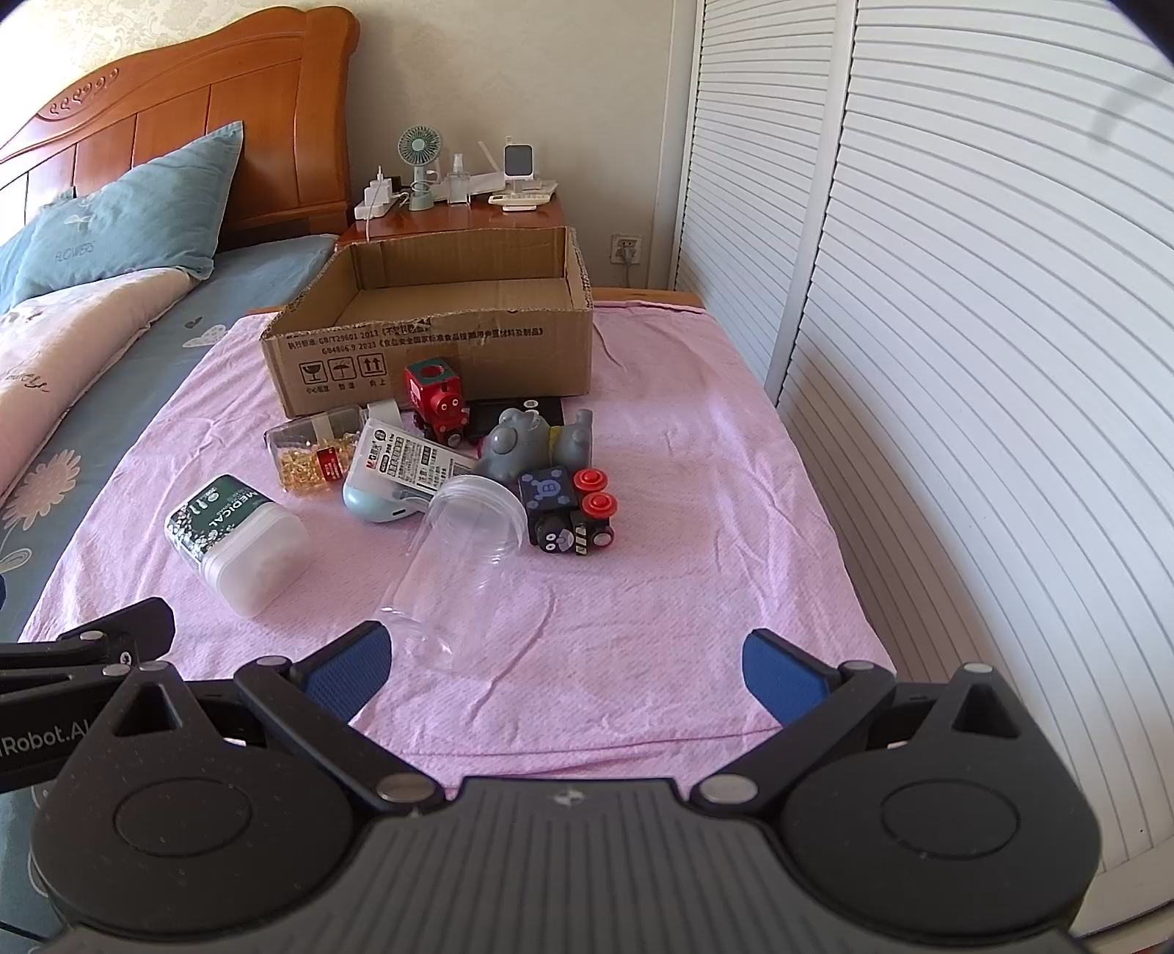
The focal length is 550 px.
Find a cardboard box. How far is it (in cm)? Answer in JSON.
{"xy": [401, 282], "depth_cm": 57.1}
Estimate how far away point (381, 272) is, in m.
0.557
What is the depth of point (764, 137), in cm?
75.9
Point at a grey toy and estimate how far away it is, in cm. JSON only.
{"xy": [523, 442], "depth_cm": 32.5}
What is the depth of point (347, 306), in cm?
53.4
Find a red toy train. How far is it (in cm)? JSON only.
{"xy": [434, 385], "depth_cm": 35.5}
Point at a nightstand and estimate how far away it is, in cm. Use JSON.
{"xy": [446, 216], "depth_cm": 105.7}
